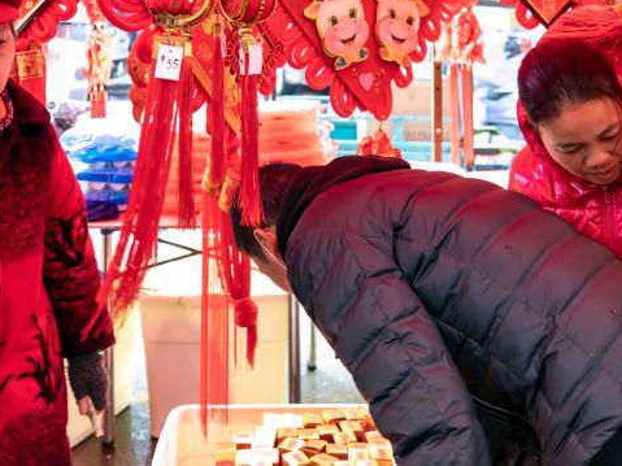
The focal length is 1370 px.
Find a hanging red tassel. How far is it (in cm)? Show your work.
Location: (144, 188)
Edges: (118, 318), (175, 35)
Size in the image = √((175 − 118)² + (318 − 35)²) = 289 px
True size ≈ 50.2 cm
Depth = focal length × true size / size in the image = 1370 × 50.2 / 289 = 238.0 cm
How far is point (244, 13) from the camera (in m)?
2.396
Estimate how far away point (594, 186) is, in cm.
251.6
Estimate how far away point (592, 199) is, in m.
2.522
